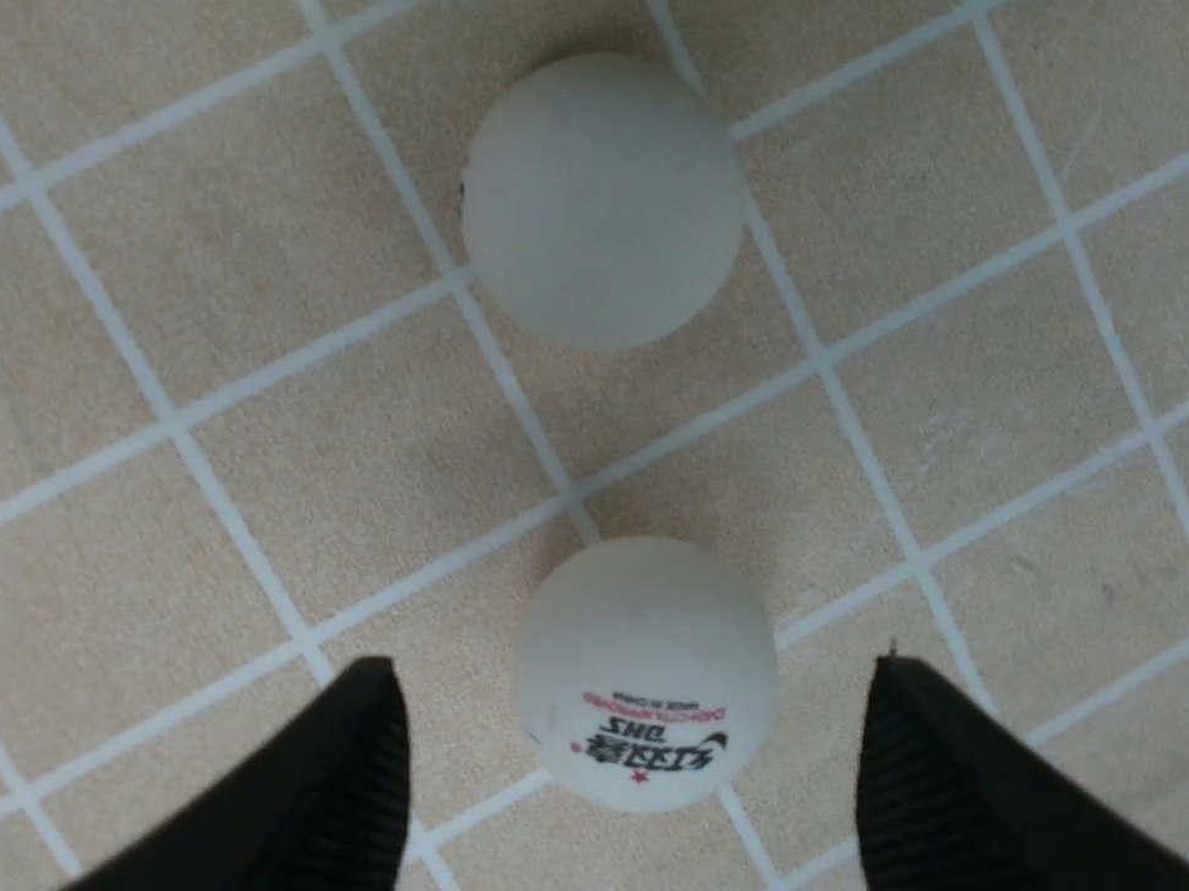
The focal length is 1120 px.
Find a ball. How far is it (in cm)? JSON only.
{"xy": [602, 177], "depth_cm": 14.1}
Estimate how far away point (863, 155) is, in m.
0.183
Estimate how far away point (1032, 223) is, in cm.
19.0
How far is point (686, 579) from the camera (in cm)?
15.5
